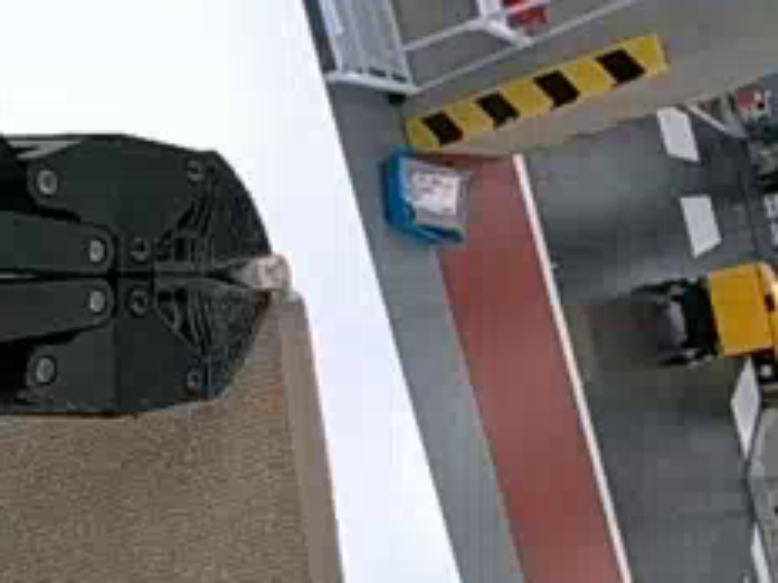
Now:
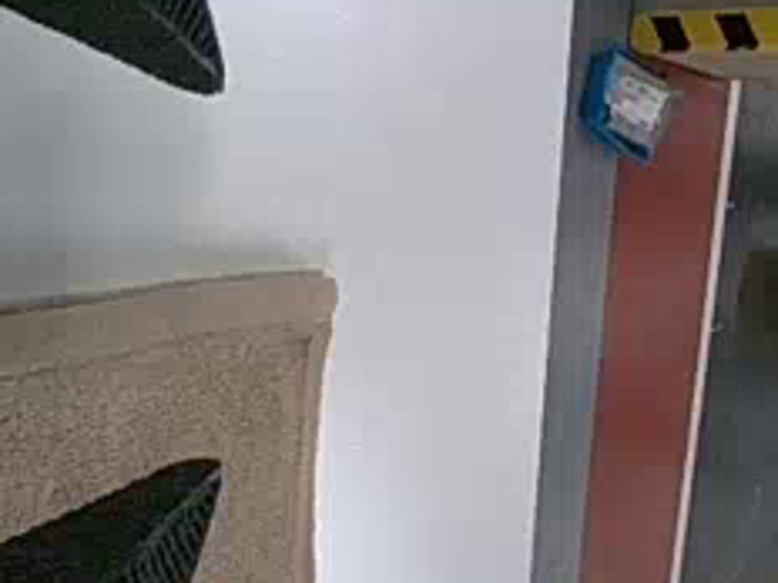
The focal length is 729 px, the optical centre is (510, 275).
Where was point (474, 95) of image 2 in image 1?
[248, 116]
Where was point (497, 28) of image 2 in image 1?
[251, 64]
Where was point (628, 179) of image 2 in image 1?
[452, 264]
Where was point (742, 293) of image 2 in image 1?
[595, 340]
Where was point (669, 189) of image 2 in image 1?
[493, 265]
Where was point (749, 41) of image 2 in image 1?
[511, 114]
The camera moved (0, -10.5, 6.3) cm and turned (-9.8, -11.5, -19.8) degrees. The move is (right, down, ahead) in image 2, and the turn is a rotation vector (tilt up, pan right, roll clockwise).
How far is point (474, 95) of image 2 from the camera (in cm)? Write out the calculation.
Same point in image 1: (248, 116)
Lens distortion: small
Without the rotation = (248, 116) rotated by (9.8, 11.5, 19.8) degrees = (482, -67)
Parallax in y = -67 - 95 = -162 px
Pixels from centre = -67 - 275 = -342 px
Depth = (focal length · move down - pixels from centre · move ahead) / parallax = (729 · (-10.5) - (-342) · 6.3) / (-162) = (-7654.5 - (-2154.6)) / (-162) = -5499.9 / (-162) = 33.9 cm
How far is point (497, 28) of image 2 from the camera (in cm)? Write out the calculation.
Same point in image 1: (251, 64)
Lens distortion: small
Without the rotation = (251, 64) rotated by (9.8, 11.5, 19.8) degrees = (501, -121)
Parallax in y = -121 - 28 = -149 px
Pixels from centre = -121 - 275 = -396 px
Depth = (focal length · move down - pixels from centre · move ahead) / parallax = (729 · (-10.5) - (-396) · 6.3) / (-149) = (-7654.5 - (-2494.8)) / (-149) = -5159.7 / (-149) = 34.6 cm
